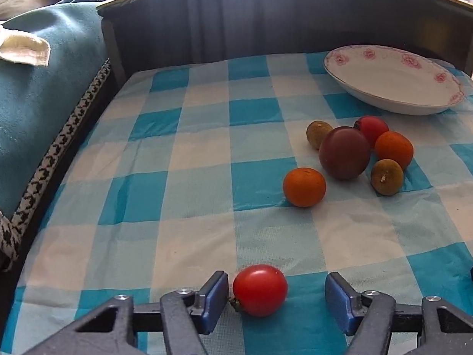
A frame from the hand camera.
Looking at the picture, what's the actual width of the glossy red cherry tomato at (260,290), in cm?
about 2.9 centimeters

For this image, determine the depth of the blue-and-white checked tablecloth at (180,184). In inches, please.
about 8.6 inches

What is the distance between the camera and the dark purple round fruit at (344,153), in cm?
about 20.0 centimeters

